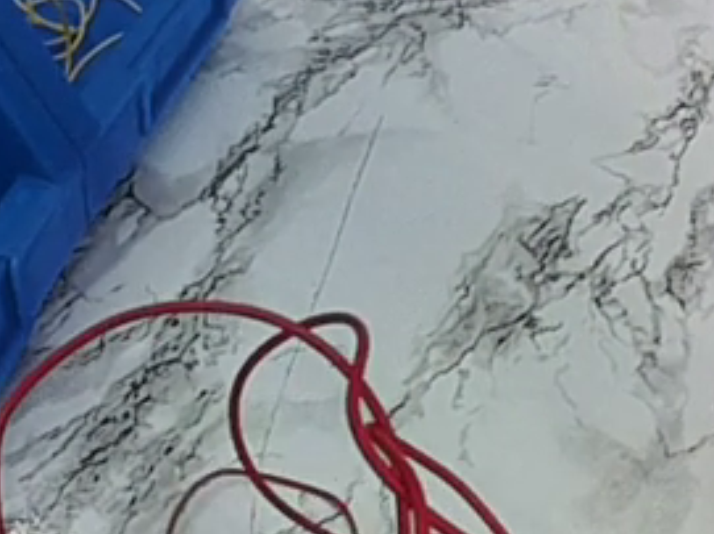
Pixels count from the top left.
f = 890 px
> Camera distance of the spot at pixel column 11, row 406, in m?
It's roughly 0.249 m from the lens.
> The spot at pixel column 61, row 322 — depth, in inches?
I'd estimate 11.0 in.
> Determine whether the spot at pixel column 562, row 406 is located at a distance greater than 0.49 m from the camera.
Nope.
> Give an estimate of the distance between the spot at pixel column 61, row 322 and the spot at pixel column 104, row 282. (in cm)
Somewhere around 2.0 cm.
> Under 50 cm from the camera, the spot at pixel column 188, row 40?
Yep.
